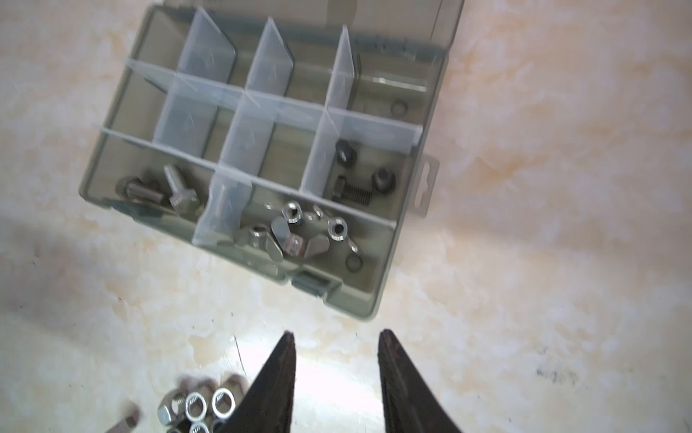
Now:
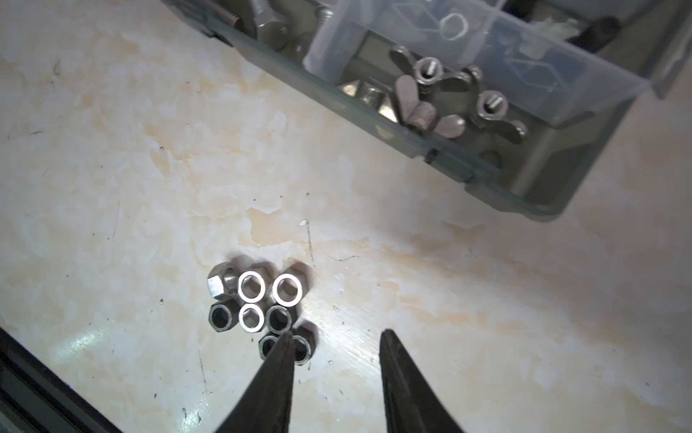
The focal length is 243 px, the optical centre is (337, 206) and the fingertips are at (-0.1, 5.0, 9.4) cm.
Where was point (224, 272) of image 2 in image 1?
[172, 399]
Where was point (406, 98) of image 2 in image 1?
[281, 234]
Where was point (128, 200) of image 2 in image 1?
[96, 348]
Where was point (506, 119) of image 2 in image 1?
[347, 239]
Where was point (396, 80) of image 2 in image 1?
[272, 223]
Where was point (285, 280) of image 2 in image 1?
[222, 393]
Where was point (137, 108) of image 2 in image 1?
[98, 271]
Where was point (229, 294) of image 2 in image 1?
[178, 419]
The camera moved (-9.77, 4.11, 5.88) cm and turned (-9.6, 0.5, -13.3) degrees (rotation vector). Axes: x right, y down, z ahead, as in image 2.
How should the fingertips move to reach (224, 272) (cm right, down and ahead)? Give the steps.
Match in image 1: (172, 399)
Lens distortion: small
Corrected for the turn = (172, 399) rotated by (9.6, -0.5, 13.3) degrees = (153, 304)
Parallax in x = 153 − 224 = -71 px
Pixels from centre = 153 − 337 = -184 px
Depth = (focal length × move right − pixels from centre × move ahead) / parallax = (243 × (-9.77) − (-184) × 5.88) / (-71) = (-2374.11 − (-1081.92)) / (-71) = -1292.19 / (-71) = 18.2 cm
Right of the camera ≈ -8.4 cm
Down from the camera ≈ 4.6 cm
From the fingertips = (right, down, depth) − fingertips = (-8.4, 4.6, 18.2) − (-0.1, 5.0, 9.4) = (-8.3, -0.4, 8.8) cm
Between the fingers? no
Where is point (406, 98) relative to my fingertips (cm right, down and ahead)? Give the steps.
Match in image 1: (281, 234)
Lens distortion: small
Corrected for the turn = (281, 234) rotated by (9.6, -0.5, 13.3) degrees = (279, 180)
Parallax in x = 279 − 406 = -127 px
Pixels from centre = 279 − 337 = -58 px
Depth = (focal length × move right − pixels from centre × move ahead) / parallax = (243 × (-9.77) − (-58) × 5.88) / (-127) = (-2374.11 − (-341.04)) / (-127) = -2033.07 / (-127) = 16.0 cm
Right of the camera ≈ 4.5 cm
Down from the camera ≈ -6.6 cm
From the fingertips = (right, down, depth) − fingertips = (4.5, -6.6, 16.0) − (-0.1, 5.0, 9.4) = (4.6, -11.6, 6.6) cm
Between the fingers? no
